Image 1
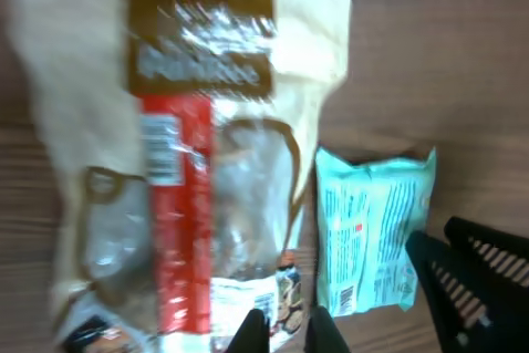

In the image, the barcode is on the left.
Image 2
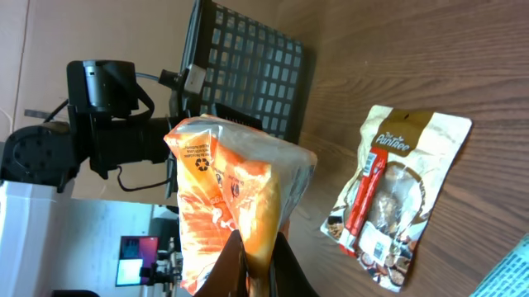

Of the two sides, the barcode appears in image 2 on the right.
